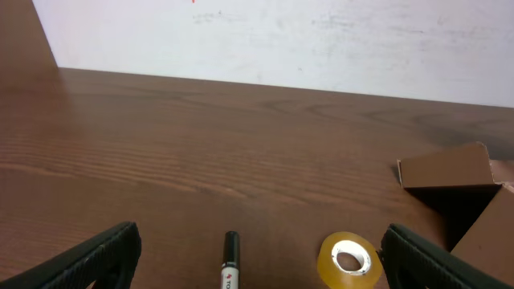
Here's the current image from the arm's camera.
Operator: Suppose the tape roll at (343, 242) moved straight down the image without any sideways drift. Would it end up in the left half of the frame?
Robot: No
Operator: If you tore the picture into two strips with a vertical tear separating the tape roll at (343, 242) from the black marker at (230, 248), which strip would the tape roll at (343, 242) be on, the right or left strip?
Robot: Right
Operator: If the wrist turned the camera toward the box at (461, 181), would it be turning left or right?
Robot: Right
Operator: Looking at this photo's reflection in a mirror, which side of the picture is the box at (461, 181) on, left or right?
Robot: Left
